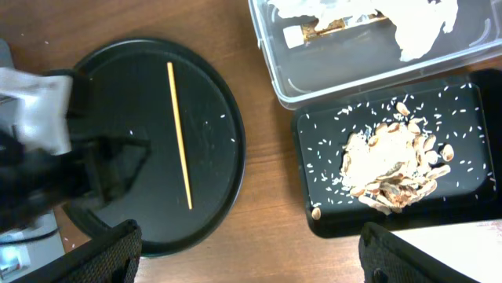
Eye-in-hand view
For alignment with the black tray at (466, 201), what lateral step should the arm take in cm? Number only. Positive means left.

-30.1

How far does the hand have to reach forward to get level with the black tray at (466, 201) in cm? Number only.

21.5

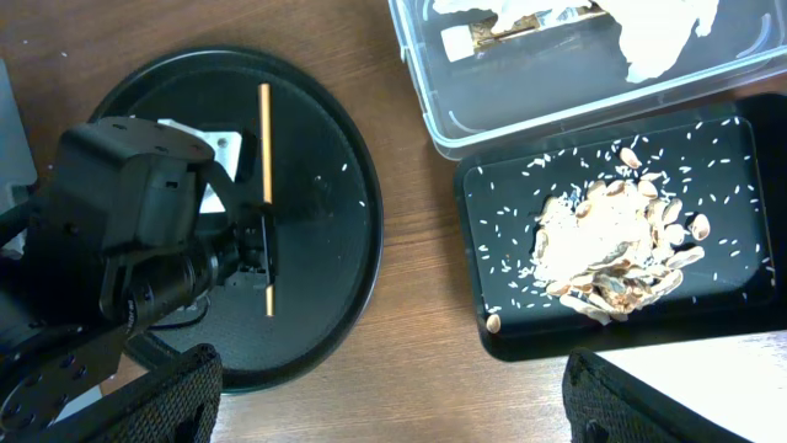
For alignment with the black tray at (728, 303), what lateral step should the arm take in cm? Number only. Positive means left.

-29.9

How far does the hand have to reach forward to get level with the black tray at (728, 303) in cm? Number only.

21.9

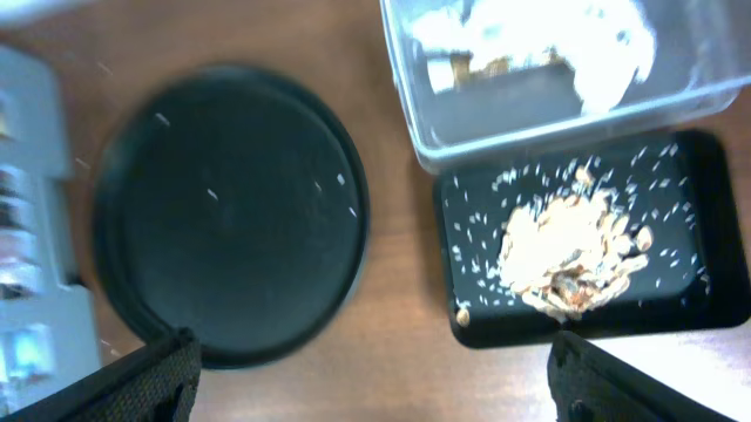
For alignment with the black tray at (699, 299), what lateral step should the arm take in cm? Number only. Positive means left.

-32.6

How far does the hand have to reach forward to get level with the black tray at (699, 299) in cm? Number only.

23.7

